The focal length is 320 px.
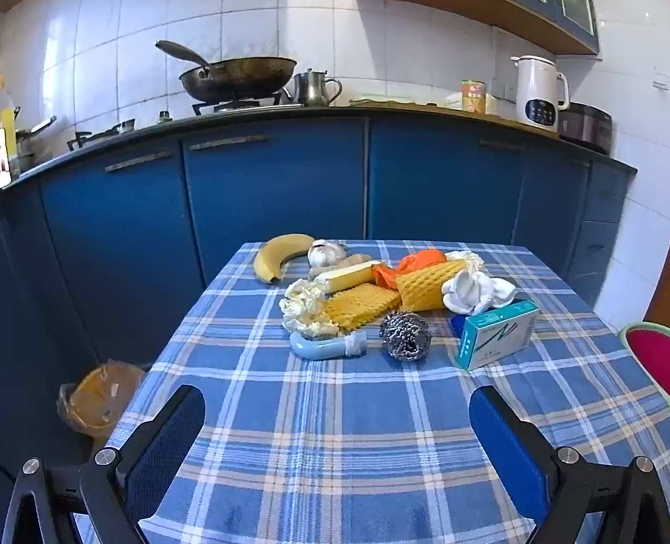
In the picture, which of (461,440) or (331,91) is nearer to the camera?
(461,440)

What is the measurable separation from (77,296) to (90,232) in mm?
183

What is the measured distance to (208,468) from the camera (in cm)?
17.4

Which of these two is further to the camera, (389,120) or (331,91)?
(331,91)

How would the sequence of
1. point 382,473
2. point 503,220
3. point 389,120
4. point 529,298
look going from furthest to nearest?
point 503,220
point 389,120
point 529,298
point 382,473

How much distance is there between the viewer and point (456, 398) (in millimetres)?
232

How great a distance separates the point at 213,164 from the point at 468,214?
24.64 inches

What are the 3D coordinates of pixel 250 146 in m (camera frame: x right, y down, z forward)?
(-0.169, -0.255, 0.584)

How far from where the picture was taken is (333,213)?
2.255ft

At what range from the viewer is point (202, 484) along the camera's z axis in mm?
162

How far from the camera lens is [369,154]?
648mm

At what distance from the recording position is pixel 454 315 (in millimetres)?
341

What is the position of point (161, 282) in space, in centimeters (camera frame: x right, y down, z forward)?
(-40.1, 1.9, 65.0)

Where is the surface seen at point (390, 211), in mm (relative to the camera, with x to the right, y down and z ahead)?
(128, -142, 714)

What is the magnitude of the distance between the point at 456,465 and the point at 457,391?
75 millimetres

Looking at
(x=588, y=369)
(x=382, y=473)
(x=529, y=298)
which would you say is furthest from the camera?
(x=529, y=298)

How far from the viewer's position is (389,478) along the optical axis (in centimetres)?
17.2

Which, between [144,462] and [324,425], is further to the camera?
[324,425]

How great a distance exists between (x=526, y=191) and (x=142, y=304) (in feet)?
3.529

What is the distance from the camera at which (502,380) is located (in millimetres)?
245

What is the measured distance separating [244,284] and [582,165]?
3.612 feet

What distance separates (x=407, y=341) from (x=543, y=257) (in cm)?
92.6

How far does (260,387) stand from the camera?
0.250 meters
